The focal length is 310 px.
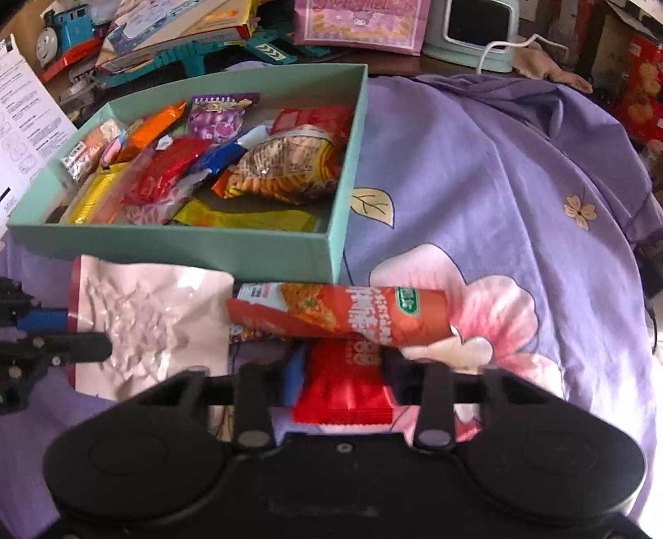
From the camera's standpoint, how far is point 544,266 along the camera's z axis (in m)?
0.201

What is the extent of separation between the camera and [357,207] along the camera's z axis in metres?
0.228

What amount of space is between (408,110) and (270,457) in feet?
1.140

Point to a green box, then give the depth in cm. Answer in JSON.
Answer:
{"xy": [199, 246], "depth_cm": 16.4}

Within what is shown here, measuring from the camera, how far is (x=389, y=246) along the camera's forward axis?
20.9 centimetres

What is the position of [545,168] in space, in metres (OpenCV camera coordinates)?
(0.216, -0.114, 0.264)

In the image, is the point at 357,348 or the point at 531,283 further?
the point at 531,283

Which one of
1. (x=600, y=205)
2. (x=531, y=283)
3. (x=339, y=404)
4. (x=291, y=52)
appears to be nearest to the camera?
(x=339, y=404)

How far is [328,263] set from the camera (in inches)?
6.41

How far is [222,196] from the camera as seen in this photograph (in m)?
0.201

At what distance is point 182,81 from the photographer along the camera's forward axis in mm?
286

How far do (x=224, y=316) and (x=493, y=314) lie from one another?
16.4cm

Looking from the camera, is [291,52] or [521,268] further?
[291,52]

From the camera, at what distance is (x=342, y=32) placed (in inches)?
14.49

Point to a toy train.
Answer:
[62, 29]

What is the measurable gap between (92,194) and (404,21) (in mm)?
495

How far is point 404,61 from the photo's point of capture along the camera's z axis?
0.404 m

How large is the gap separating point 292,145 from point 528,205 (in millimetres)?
204

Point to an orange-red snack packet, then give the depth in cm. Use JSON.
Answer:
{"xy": [340, 311], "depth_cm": 15.6}

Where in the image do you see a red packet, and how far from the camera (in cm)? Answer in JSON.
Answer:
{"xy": [343, 390], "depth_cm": 12.6}

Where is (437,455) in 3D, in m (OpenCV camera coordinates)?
(0.018, 0.035, 0.051)
